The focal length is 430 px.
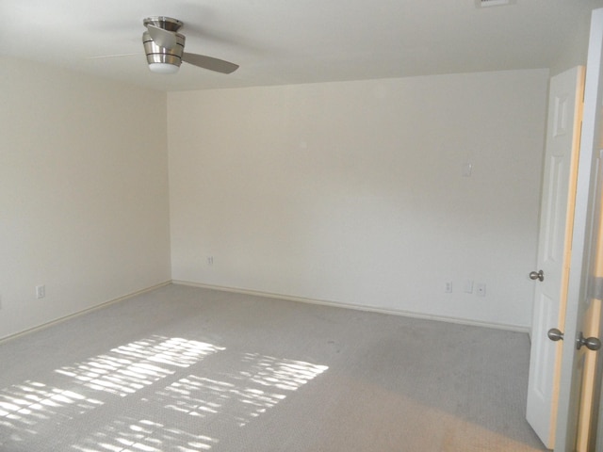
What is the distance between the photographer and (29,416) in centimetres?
250

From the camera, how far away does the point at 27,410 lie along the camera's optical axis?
2.56 m

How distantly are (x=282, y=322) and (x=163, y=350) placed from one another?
3.70 feet

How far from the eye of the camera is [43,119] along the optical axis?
3732 millimetres

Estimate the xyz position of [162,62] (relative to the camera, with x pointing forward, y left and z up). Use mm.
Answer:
(2430, 778, 915)

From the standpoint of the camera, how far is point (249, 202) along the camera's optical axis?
192 inches

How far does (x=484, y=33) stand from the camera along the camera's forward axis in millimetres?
2650

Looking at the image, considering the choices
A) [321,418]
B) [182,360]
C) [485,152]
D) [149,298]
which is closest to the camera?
[321,418]

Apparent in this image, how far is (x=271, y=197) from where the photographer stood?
4754 millimetres

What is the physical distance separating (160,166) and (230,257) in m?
1.36

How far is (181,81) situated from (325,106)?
1466 millimetres

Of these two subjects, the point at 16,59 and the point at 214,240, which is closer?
the point at 16,59

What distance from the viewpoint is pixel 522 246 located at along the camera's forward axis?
3.83 metres

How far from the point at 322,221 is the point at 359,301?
912mm

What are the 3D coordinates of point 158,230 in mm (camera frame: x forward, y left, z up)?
(5156, 1696, -50)

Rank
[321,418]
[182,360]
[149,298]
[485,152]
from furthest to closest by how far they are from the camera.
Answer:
[149,298]
[485,152]
[182,360]
[321,418]

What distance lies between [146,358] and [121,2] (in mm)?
2427

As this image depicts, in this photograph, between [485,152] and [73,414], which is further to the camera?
[485,152]

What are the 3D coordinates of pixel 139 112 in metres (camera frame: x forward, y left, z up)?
(4.75, 1.77, 1.24)

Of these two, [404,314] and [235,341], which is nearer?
[235,341]

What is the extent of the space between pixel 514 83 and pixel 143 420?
379cm

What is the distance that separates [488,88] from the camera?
149 inches

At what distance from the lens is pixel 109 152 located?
4.42 m
